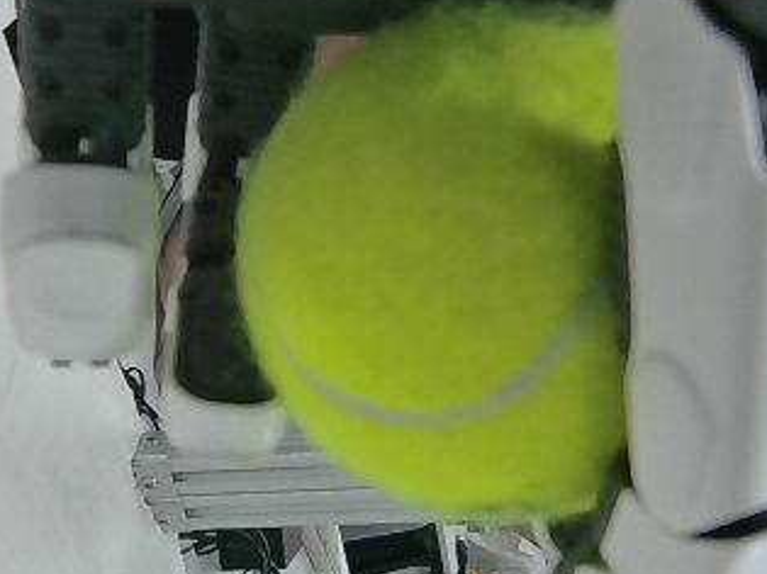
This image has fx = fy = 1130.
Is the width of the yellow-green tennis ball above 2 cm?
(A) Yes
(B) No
(A) Yes
